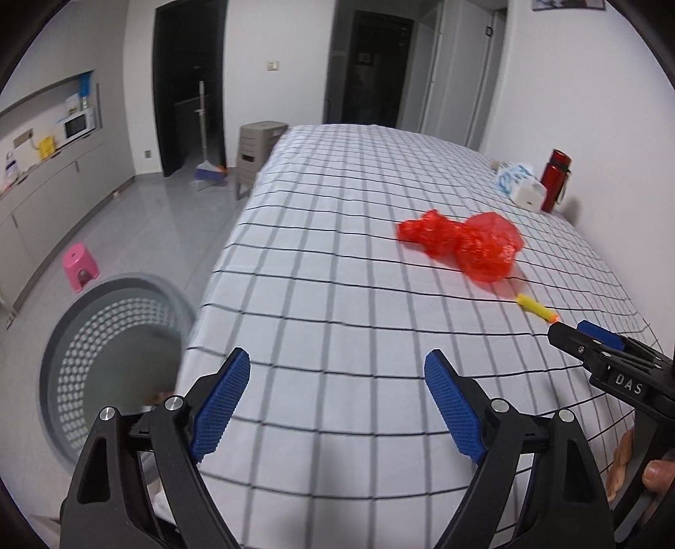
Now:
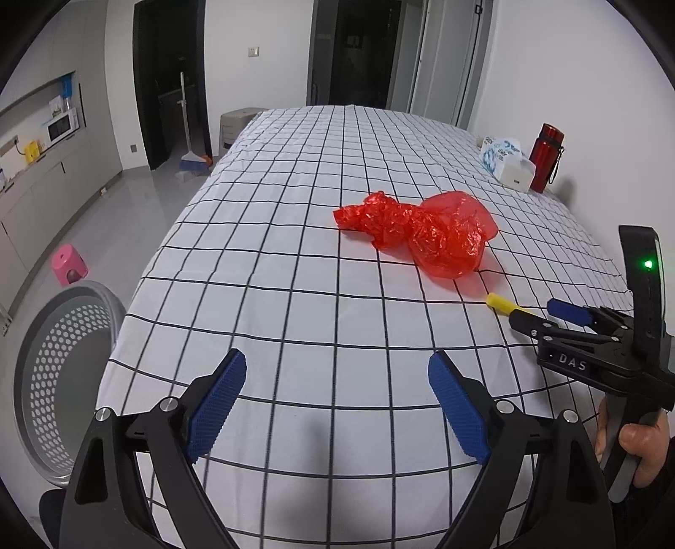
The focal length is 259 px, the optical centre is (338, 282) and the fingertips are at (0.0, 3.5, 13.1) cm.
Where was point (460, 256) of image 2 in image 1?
[500, 264]
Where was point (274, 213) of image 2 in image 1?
[337, 222]
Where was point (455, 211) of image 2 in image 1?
[491, 229]
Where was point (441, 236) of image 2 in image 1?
[484, 247]
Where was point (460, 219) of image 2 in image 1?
[496, 235]
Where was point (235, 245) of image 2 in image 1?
[309, 248]
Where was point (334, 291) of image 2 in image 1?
[404, 289]
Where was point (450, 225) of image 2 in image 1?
[488, 239]
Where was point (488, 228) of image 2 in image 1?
[518, 243]
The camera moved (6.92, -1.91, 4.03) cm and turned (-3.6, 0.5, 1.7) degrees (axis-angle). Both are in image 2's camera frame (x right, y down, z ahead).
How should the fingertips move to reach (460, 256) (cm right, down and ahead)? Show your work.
Same point in image 1: (500, 264)
Lens distortion: too large to triangulate
Depth by eye ≈ 21.1 cm
Right of the camera ≈ 10.9 cm
Down from the camera ≈ -2.3 cm
From the fingertips = (right, down, depth) − fingertips = (10.9, -2.3, 21.1) − (0.0, 3.5, 13.1) = (10.9, -5.8, 8.0) cm
Between the fingers? no
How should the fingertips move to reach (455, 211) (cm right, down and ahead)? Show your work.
Same point in image 1: (491, 229)
Lens distortion: too large to triangulate
Depth by eye ≈ 22.6 cm
Right of the camera ≈ 11.4 cm
Down from the camera ≈ -6.8 cm
From the fingertips = (right, down, depth) − fingertips = (11.4, -6.8, 22.6) − (0.0, 3.5, 13.1) = (11.4, -10.3, 9.5) cm
Between the fingers? no
